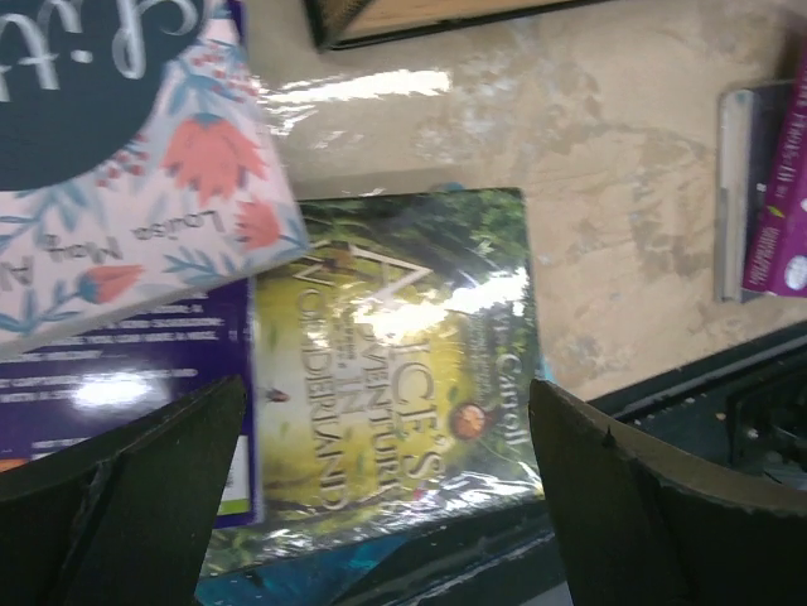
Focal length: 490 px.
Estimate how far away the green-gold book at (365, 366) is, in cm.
21.1
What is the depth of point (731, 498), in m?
0.064
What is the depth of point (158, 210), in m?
0.149
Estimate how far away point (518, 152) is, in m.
0.277
